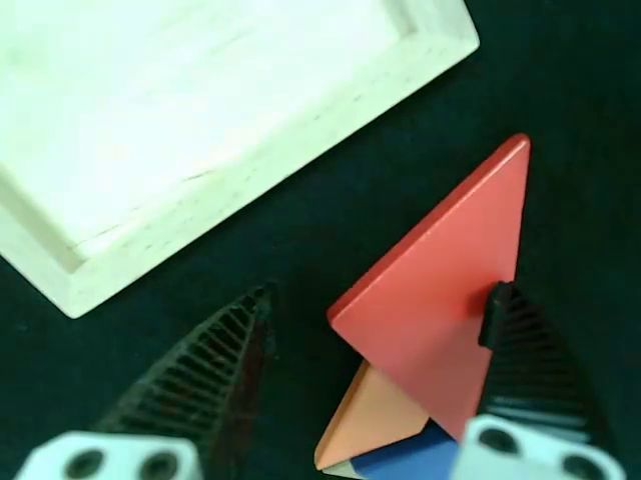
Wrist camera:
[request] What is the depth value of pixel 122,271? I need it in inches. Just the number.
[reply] 4.9
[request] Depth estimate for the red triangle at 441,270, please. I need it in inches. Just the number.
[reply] 5.1
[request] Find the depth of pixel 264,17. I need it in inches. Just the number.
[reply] 4.0
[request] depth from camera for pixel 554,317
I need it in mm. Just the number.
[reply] 143
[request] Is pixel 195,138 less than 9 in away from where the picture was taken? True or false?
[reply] true
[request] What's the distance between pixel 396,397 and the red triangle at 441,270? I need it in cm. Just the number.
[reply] 4.7
